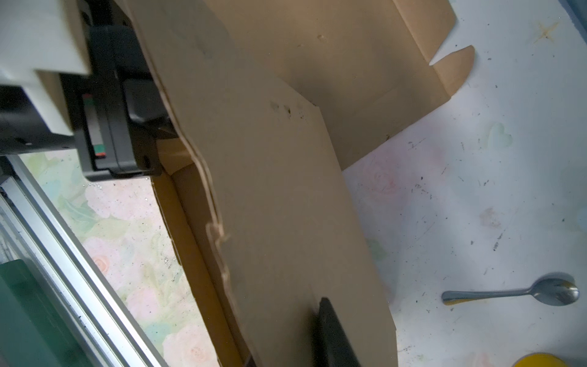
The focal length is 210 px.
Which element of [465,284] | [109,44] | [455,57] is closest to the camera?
[109,44]

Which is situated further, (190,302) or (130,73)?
(190,302)

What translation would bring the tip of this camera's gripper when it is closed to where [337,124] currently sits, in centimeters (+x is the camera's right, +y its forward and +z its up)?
(5.3, 18.5, 13.5)

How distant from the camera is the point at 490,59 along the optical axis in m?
0.272

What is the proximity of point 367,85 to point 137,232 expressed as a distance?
37.3cm

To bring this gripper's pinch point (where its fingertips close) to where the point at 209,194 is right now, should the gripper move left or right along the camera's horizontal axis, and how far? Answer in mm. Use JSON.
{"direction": "left", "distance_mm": 24}

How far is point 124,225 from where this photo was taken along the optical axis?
0.296 metres

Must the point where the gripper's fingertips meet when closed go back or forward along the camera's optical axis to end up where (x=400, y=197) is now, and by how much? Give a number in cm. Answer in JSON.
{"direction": "forward", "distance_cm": 18.9}

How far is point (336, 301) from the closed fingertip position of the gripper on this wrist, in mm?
26

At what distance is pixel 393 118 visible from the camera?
277 mm

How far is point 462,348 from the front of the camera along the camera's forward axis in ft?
0.955

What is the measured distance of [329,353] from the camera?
65 millimetres

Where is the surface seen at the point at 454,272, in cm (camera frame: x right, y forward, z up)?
(21.5, 28.6, -10.3)

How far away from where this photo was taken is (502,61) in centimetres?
27.2

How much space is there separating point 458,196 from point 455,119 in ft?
0.318

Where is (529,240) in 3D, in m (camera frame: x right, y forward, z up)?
(0.314, 0.281, -0.061)

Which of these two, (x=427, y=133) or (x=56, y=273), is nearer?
(x=427, y=133)

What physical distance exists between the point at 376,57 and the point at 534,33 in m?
0.206

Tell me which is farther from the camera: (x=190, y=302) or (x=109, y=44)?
(x=190, y=302)

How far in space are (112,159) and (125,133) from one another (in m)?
0.015

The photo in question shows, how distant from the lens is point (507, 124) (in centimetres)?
27.5

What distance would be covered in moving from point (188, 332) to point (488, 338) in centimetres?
42.7

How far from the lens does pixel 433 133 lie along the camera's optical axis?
0.278 metres

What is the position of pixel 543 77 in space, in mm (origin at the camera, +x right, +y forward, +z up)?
(320, 271, 141)

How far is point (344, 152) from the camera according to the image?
0.281 m

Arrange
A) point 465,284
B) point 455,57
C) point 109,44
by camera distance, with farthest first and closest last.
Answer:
1. point 465,284
2. point 455,57
3. point 109,44

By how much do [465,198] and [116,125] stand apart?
1.206 ft
